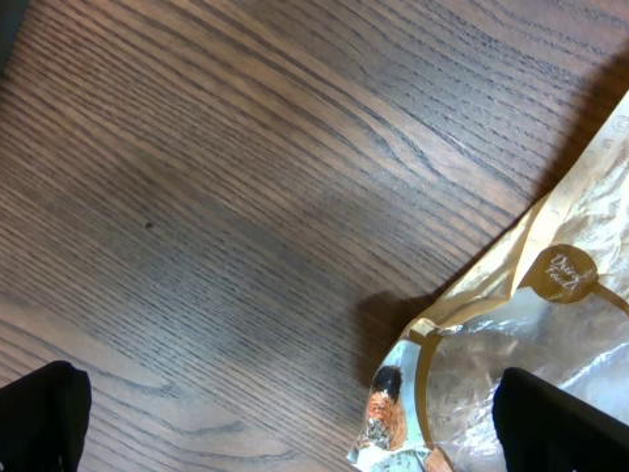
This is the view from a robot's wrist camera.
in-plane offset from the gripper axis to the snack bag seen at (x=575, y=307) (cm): right by 11, down by 2
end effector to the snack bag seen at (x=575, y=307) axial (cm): 6
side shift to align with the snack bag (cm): right by 11
